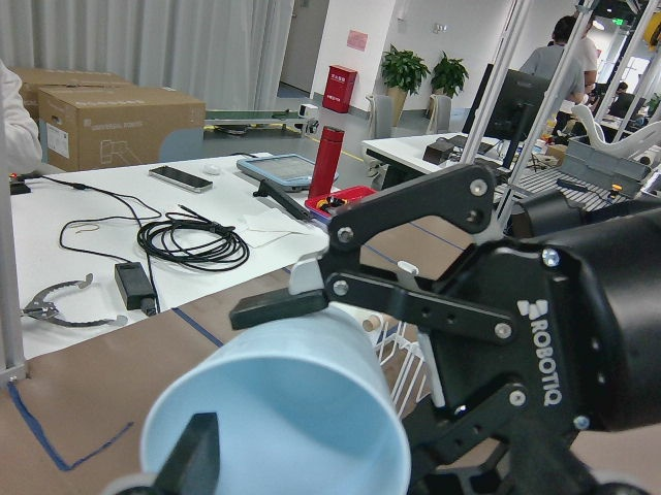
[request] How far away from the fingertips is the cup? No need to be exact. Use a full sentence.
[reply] The cup sits 3 centimeters from the gripper's fingertips.
